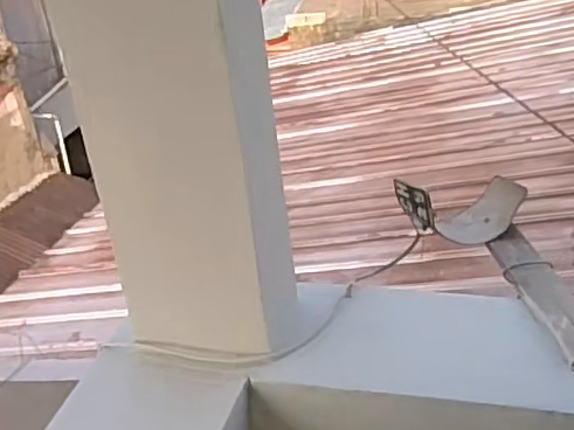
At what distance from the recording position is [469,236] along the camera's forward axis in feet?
3.659

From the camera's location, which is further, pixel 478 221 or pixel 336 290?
pixel 478 221

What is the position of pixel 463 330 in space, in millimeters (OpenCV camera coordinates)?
(232, 152, 902)

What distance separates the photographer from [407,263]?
2892 millimetres

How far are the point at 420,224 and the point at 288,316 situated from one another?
0.272 m

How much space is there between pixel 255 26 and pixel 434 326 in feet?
1.481

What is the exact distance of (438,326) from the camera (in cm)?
91.0

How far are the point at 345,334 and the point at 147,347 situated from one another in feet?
0.858

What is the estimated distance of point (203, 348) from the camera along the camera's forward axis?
2.962 feet

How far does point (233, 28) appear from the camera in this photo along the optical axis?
80.7cm

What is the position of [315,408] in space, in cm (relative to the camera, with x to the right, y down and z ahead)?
(3.5, 24.0, 85.2)

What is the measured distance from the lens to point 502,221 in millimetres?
1084

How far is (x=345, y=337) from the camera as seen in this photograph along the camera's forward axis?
35.59 inches

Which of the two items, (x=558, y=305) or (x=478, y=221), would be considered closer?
(x=558, y=305)

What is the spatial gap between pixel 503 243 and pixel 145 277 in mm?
529

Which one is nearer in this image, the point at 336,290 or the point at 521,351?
the point at 521,351

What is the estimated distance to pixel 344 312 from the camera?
94.3cm

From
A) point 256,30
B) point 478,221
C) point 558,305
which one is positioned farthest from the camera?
point 478,221

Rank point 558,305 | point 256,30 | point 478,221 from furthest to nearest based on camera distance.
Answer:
point 478,221, point 558,305, point 256,30

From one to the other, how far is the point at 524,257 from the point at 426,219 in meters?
0.152

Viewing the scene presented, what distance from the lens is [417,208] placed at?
3.458 ft

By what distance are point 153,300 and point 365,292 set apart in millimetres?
303

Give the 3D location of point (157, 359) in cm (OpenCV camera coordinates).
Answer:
(-17.3, 19.2, 91.5)
